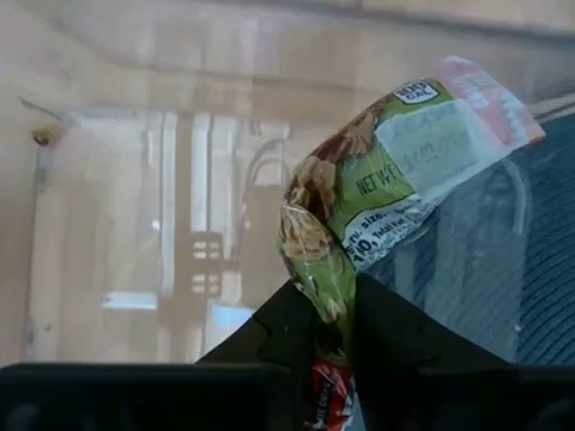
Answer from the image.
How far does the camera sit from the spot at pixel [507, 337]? 18.0 cm.
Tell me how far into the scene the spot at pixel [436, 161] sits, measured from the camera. 7.9 cm.
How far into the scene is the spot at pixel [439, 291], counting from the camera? 17.7 cm.
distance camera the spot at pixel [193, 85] 18.0 cm.
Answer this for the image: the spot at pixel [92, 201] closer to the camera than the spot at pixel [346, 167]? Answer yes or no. No.
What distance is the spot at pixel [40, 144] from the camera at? 17.9 cm.
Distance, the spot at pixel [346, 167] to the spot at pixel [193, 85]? 12.1 cm.
